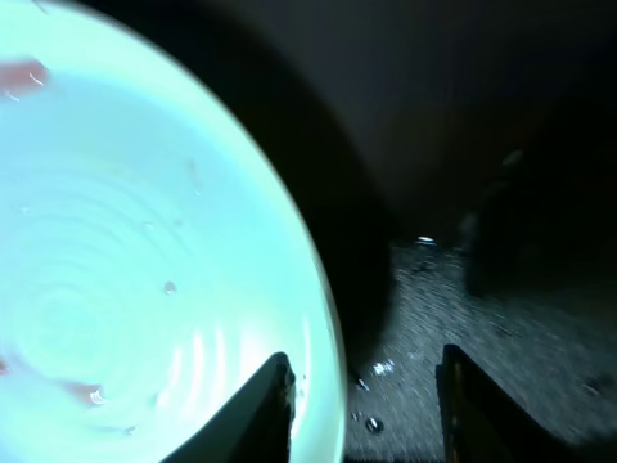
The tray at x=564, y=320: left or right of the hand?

right

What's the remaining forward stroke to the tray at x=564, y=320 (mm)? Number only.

13

